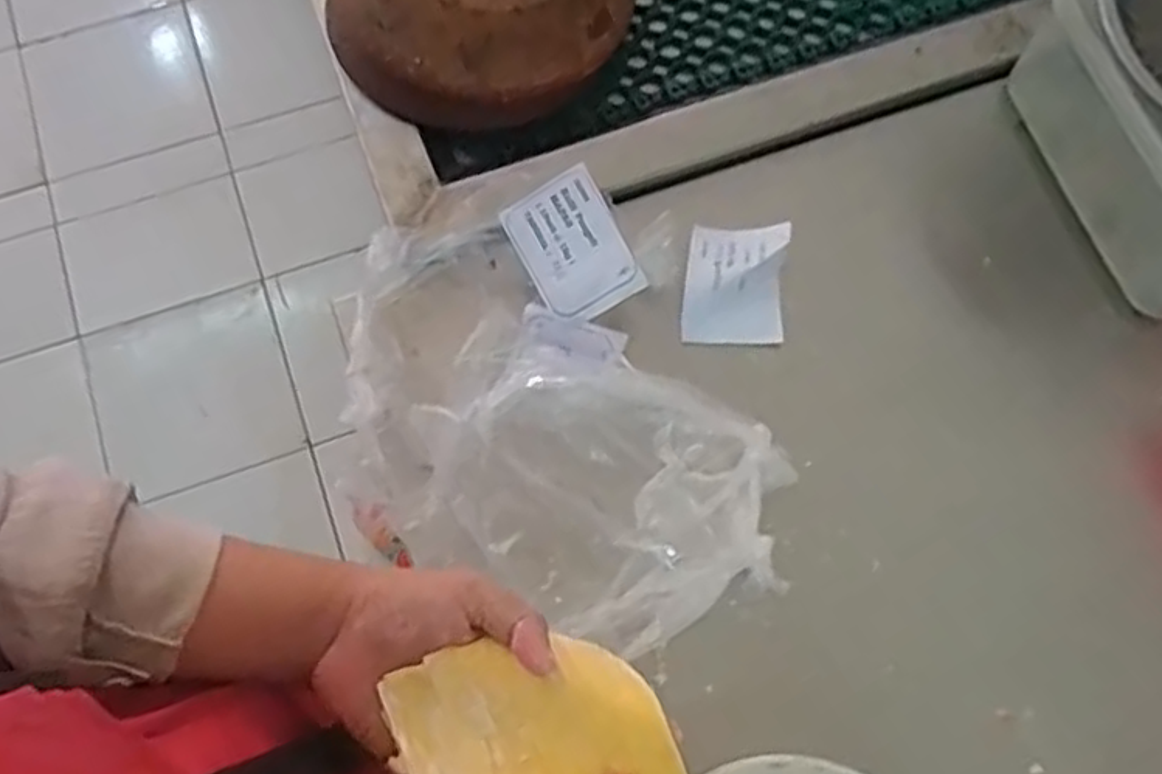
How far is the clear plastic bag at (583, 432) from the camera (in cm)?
53.7
